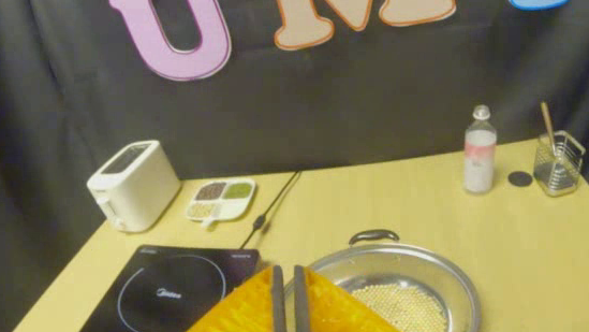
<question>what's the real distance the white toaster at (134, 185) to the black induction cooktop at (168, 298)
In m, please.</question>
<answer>I get 0.329 m.</answer>
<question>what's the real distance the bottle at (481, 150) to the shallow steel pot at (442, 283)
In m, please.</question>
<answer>I get 0.299 m.</answer>
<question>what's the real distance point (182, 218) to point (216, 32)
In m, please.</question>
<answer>I get 0.493 m.</answer>
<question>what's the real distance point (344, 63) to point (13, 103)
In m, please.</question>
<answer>I get 0.850 m.</answer>
